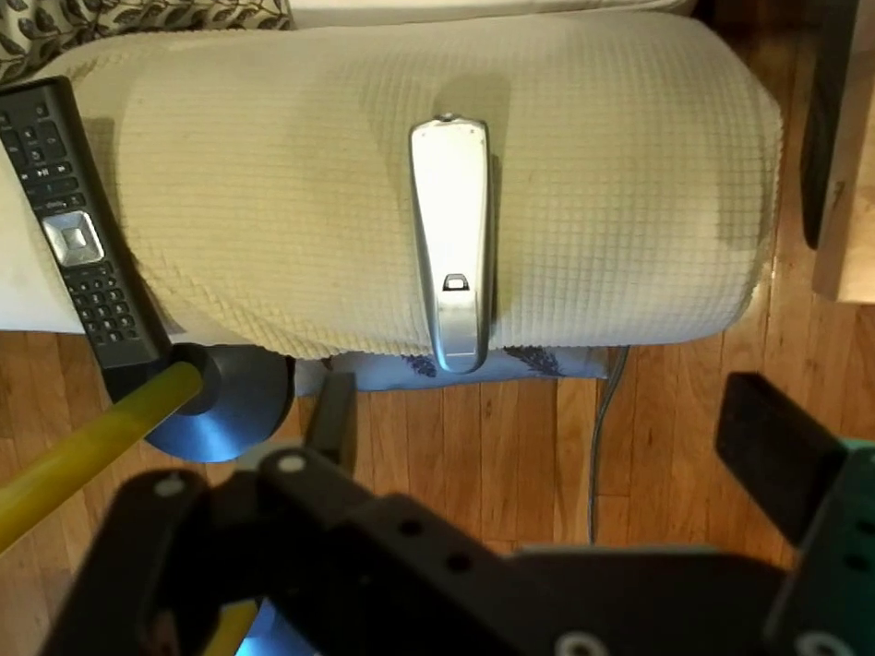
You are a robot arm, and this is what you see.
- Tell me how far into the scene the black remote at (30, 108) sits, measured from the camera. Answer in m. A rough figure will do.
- Approximately 0.40 meters
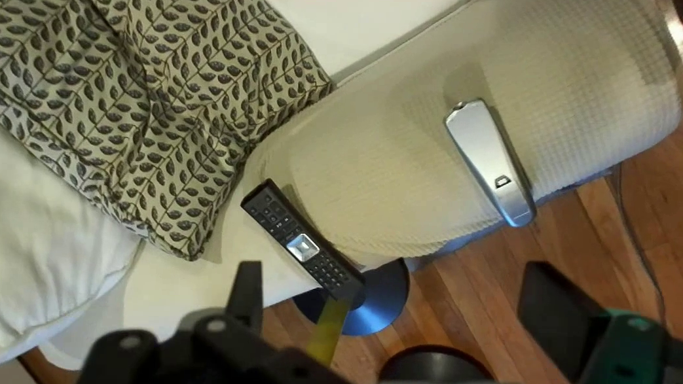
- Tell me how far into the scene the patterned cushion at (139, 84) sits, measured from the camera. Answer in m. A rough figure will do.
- Approximately 0.65 meters
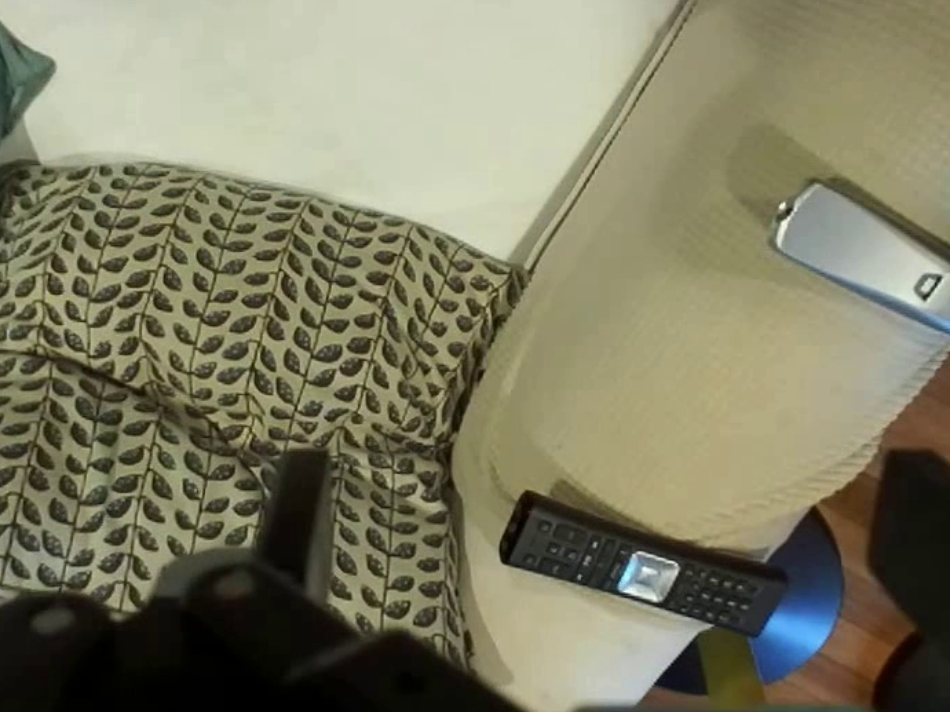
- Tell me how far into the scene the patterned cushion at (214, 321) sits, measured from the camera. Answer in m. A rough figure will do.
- Approximately 0.74 meters
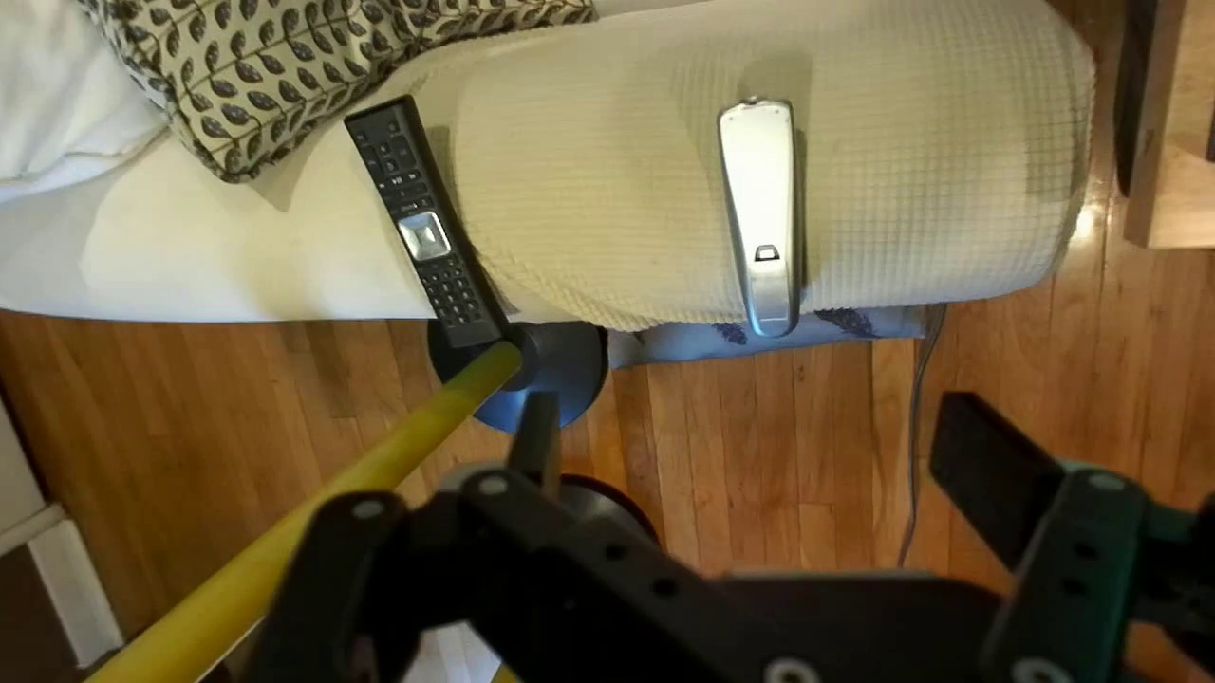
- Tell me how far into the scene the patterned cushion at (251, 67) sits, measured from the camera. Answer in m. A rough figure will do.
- Approximately 0.50 meters
